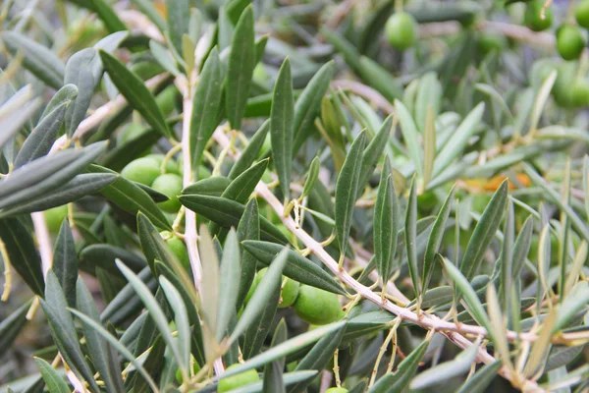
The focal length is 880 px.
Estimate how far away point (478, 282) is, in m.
0.339
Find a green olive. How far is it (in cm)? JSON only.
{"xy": [284, 293], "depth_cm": 34.3}
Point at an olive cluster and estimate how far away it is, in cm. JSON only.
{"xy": [304, 301], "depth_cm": 34.6}
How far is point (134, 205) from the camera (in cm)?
34.4
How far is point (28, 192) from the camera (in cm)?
29.7
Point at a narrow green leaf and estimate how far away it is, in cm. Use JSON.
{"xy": [283, 127], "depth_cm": 36.7}
